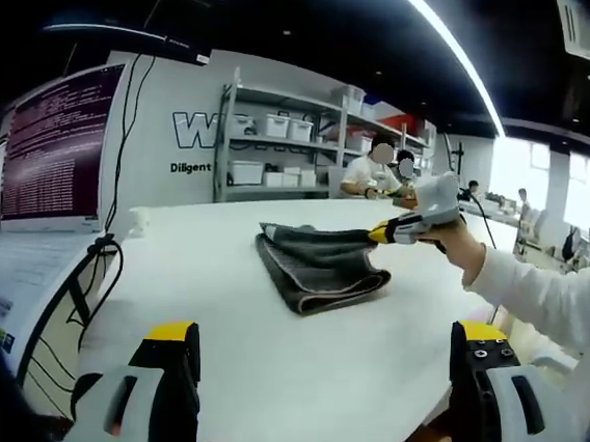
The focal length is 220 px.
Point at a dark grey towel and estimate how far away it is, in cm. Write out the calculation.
Position in the image: (321, 270)
Edges: (271, 278), (366, 235)
Apparent size = sqrt((366 - 271)^2 + (278 - 235)^2) = 104 px
True size: about 20.4 cm
Depth = focal length * true size / apparent size = 220 * 20.4 / 104 = 43.2 cm
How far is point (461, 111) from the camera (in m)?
3.861
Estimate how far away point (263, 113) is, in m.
2.610
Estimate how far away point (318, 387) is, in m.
0.187
